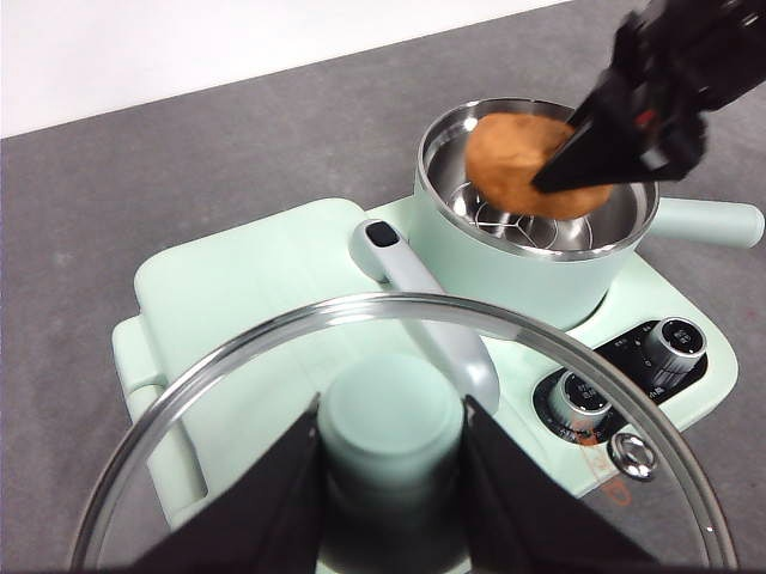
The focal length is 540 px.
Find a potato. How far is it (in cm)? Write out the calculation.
Pixel: (516, 162)
Edge pixels: (533, 217), (545, 116)
Span in the image = √((545 − 533)² + (217 − 116)²) = 102 px
Real span ≈ 6.8 cm
Depth = focal length × real span ÷ span in the image = 540 × 6.8 ÷ 102 = 36.0 cm
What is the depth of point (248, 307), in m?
0.342
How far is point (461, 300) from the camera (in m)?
0.194
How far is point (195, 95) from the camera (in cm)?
63.2
